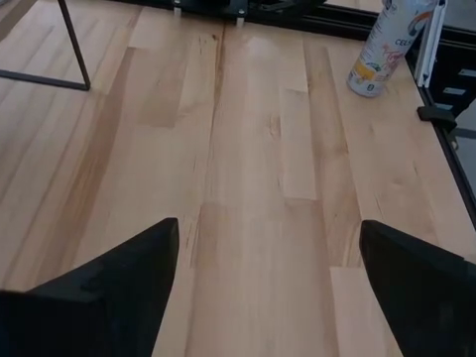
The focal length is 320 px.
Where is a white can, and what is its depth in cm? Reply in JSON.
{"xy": [404, 16], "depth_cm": 39.2}
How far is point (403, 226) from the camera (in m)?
0.38
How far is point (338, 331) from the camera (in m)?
0.30
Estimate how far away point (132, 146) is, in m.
0.38
